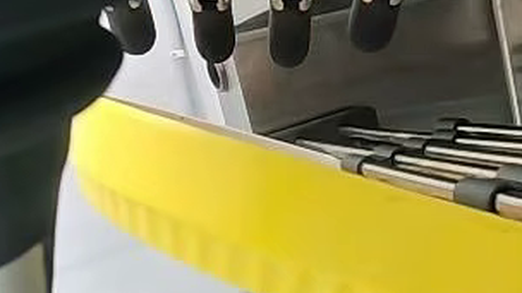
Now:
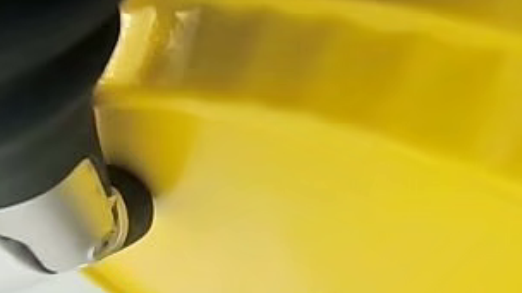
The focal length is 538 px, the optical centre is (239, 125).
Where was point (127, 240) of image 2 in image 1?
hidden
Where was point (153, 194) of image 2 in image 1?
hidden
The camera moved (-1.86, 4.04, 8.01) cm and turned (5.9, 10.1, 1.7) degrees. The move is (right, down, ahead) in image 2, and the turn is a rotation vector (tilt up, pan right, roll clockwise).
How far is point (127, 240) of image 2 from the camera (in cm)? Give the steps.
Same point in image 1: hidden, so can't triangulate
Estimated depth ≈ 13.6 cm
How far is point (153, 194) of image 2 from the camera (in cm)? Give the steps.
Same point in image 1: hidden, so can't triangulate
Estimated depth ≈ 14.0 cm
